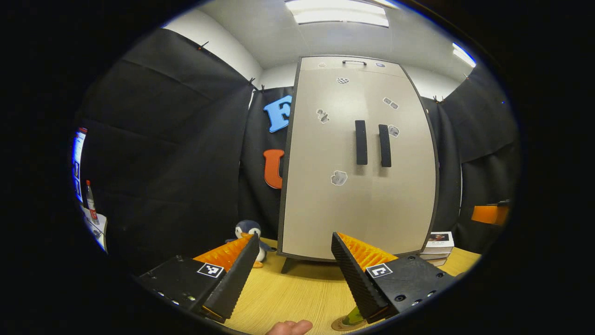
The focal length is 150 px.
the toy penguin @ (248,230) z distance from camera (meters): 0.494
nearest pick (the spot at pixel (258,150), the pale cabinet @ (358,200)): pale cabinet @ (358,200)
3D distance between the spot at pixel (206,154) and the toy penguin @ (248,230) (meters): 0.519
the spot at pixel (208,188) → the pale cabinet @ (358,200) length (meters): 0.741
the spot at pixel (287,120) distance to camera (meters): 0.969
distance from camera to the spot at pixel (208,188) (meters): 0.710
